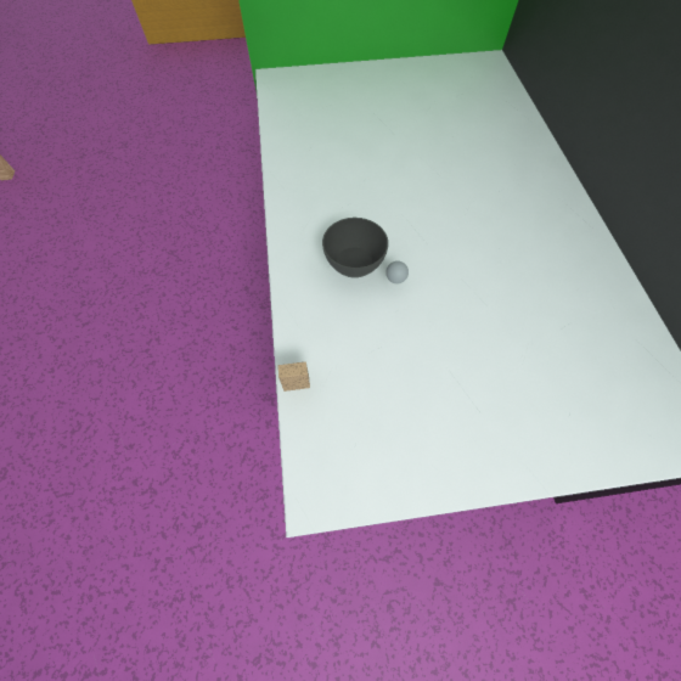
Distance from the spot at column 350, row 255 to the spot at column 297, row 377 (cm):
29.4
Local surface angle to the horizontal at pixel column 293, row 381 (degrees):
88
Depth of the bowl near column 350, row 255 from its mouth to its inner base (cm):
5.7
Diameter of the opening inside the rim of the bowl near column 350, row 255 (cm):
11.6
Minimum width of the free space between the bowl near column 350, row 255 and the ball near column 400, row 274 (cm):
1.4
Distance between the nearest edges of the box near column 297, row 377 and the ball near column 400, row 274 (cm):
23.6
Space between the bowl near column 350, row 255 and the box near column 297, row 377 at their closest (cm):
19.1
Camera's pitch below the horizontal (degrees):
63
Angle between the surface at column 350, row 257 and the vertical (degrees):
90
